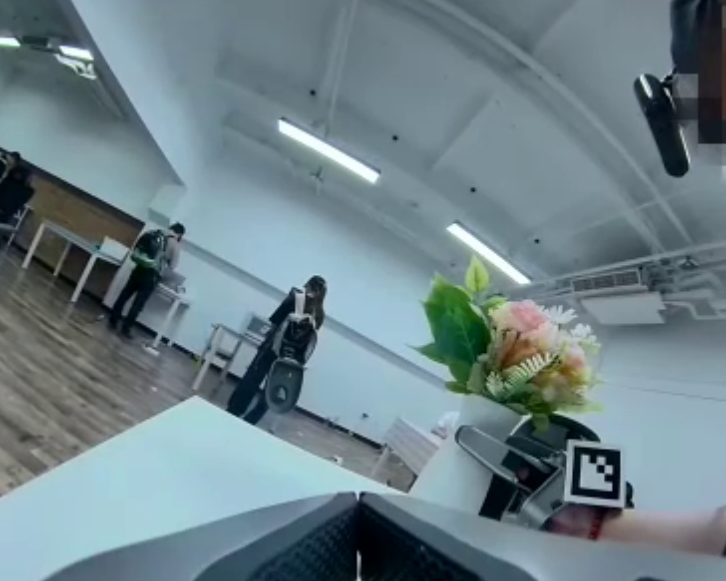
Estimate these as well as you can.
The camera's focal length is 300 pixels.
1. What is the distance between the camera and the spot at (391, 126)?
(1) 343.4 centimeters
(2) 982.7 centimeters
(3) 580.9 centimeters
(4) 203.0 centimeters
(1) 343.4 centimeters
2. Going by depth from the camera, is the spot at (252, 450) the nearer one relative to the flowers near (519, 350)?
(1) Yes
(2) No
(2) No
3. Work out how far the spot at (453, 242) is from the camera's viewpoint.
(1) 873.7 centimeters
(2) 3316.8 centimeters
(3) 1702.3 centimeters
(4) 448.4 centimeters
(4) 448.4 centimeters
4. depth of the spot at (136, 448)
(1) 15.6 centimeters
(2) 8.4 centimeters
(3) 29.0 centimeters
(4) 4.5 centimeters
(3) 29.0 centimeters
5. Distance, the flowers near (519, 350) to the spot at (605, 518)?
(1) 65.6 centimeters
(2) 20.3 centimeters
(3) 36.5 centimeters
(2) 20.3 centimeters
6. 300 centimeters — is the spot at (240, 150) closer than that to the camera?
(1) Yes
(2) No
(2) No
